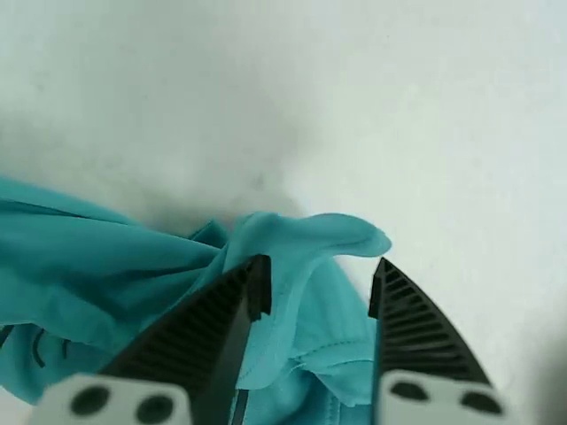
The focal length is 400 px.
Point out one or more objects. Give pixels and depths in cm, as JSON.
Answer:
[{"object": "teal shirt", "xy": [107, 266], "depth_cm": 16.6}]

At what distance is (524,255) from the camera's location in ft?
0.65

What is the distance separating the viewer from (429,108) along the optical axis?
0.20 meters

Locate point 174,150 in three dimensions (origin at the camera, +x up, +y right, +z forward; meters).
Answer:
(0.031, -0.059, 0.197)

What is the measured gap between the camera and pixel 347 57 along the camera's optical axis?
19.4cm

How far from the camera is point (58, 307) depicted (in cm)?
16.1

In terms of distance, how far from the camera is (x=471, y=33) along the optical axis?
0.19m

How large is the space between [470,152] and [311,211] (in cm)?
8.3

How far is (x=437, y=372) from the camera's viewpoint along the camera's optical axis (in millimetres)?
82

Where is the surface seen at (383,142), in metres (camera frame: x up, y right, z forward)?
(0.034, 0.044, 0.196)

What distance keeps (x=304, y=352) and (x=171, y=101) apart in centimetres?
13.3

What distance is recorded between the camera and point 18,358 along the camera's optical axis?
175mm

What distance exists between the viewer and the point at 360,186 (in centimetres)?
19.8

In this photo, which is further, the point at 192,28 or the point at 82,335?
the point at 192,28

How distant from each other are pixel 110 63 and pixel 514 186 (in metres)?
0.21

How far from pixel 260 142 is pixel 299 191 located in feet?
0.10

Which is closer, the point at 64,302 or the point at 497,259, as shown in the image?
the point at 64,302
